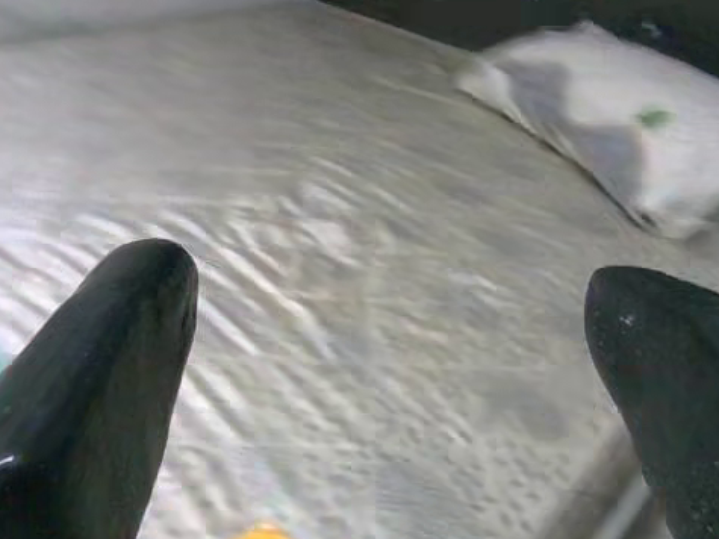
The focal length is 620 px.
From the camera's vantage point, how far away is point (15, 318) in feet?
1.968

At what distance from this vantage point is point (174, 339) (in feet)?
0.304

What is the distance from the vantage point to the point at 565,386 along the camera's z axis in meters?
0.604

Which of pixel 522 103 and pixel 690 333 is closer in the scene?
pixel 690 333

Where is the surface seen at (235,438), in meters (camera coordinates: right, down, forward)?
(-0.102, 0.139, 0.515)

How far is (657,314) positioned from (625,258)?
0.783 m

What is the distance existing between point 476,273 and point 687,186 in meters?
0.346

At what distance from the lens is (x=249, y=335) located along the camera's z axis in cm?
61.5

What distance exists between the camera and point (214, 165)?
88.3cm

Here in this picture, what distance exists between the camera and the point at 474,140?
1.048 metres

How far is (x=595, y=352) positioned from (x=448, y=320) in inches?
22.28

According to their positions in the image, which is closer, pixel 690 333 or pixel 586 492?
pixel 690 333

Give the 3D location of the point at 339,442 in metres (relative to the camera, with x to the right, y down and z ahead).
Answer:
(-0.016, 0.145, 0.524)

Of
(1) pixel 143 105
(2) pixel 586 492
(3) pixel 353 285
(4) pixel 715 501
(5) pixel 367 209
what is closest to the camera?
(4) pixel 715 501

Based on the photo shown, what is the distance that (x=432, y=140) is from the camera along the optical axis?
1031 millimetres

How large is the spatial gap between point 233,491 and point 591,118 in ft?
2.563

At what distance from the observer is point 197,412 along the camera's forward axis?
533 millimetres

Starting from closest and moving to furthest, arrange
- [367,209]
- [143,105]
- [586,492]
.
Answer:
[586,492]
[367,209]
[143,105]

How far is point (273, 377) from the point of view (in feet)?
1.882

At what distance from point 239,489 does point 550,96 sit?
83.7 cm

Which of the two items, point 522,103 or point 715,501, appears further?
point 522,103

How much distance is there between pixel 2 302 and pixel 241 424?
0.291 meters

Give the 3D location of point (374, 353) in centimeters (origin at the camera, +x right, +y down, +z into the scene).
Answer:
(1.5, 8.3, 61.2)
